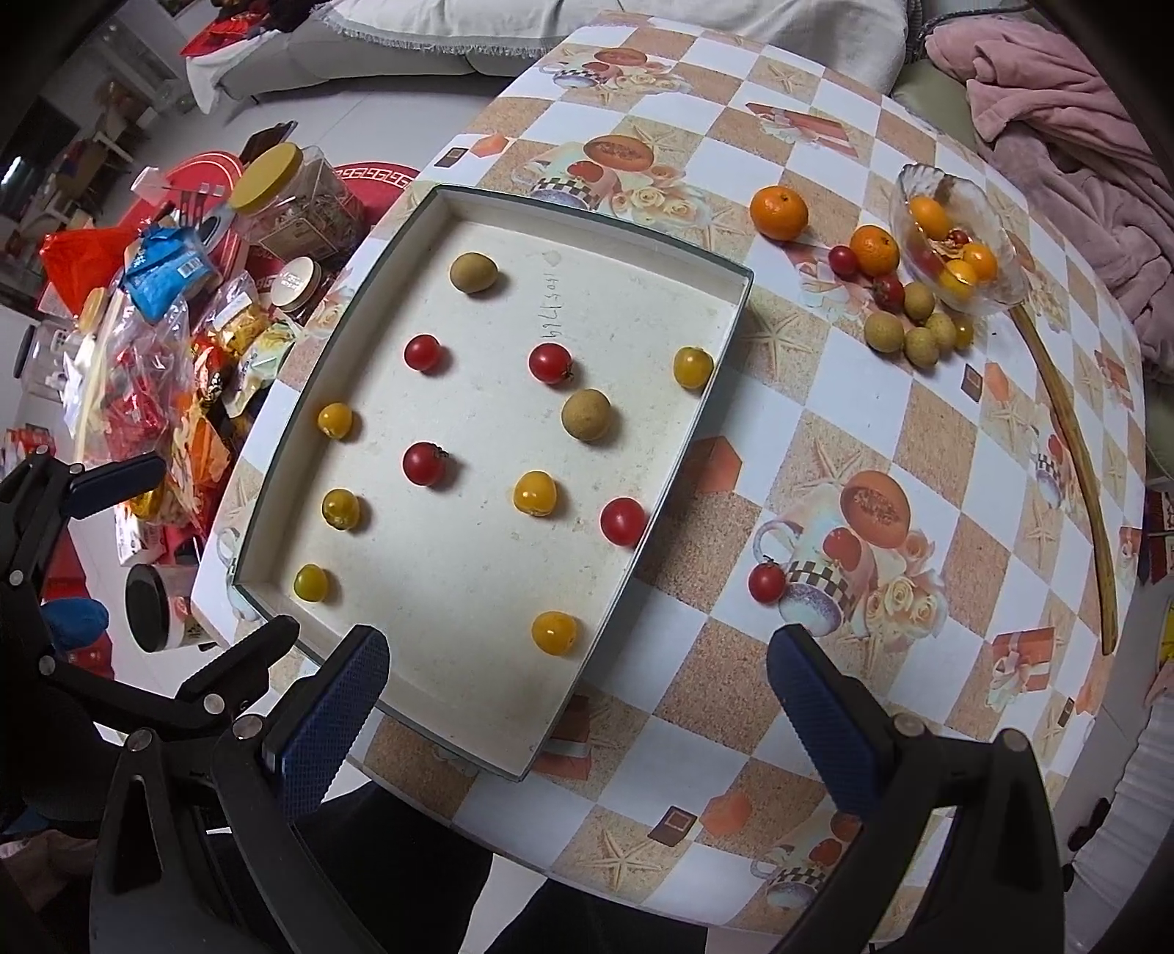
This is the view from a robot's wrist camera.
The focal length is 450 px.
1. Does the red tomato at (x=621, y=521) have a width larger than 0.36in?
yes
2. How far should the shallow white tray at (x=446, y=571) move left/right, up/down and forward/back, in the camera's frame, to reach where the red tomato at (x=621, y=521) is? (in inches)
right 3.6in, up 1.1in, back 0.9in
